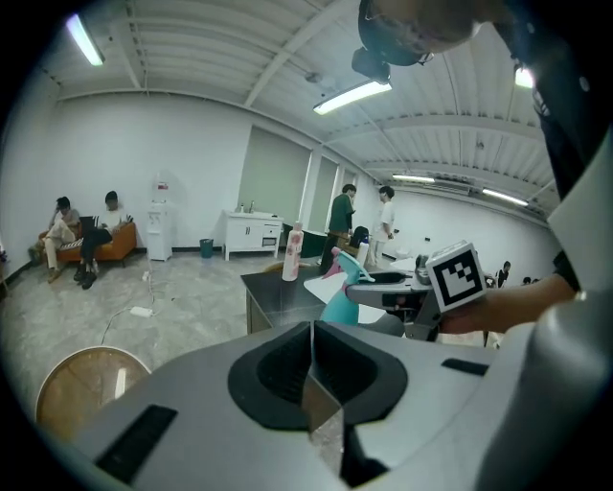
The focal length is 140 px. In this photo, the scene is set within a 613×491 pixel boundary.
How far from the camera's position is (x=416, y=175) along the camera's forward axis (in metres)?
3.09

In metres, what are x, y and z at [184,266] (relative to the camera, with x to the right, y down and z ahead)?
(-1.777, 0.286, 1.693)

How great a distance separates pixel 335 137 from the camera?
2.60 metres

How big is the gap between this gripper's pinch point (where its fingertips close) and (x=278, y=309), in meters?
0.29

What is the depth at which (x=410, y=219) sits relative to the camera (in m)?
4.07

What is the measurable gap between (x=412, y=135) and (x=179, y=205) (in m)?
4.17

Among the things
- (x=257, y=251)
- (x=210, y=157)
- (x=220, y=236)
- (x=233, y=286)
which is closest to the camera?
(x=233, y=286)

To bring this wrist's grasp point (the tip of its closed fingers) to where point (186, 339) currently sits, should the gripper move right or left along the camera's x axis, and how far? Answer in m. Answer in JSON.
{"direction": "left", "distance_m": 0.941}

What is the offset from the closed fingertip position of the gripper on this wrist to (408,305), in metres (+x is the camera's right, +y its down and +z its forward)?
(0.128, 0.027, 0.056)

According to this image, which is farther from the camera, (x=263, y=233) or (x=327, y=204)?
(x=327, y=204)

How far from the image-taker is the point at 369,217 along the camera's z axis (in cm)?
500.8

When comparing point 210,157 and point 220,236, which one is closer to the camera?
point 210,157

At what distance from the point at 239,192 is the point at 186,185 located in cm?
93.3

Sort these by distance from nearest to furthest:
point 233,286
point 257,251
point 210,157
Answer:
point 233,286
point 210,157
point 257,251

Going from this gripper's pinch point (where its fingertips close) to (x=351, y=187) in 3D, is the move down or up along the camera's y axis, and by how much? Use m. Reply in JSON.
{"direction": "up", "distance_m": 1.082}

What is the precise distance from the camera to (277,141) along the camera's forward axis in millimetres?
2533

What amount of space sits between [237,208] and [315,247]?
5.831ft

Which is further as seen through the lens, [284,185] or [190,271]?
[284,185]

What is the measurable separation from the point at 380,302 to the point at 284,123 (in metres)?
3.20

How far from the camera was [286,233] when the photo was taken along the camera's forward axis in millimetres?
2982

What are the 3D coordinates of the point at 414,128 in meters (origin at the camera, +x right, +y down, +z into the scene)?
(1.592, -1.766, 1.524)

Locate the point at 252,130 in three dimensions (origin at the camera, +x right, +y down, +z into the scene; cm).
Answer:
(-104.0, -214.5, 217.2)

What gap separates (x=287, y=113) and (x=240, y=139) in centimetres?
101.8

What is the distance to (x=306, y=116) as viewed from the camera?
7.249 feet

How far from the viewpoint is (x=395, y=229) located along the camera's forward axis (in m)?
4.47

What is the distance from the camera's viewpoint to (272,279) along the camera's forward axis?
49.5 cm

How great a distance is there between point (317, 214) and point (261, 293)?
349.4 centimetres
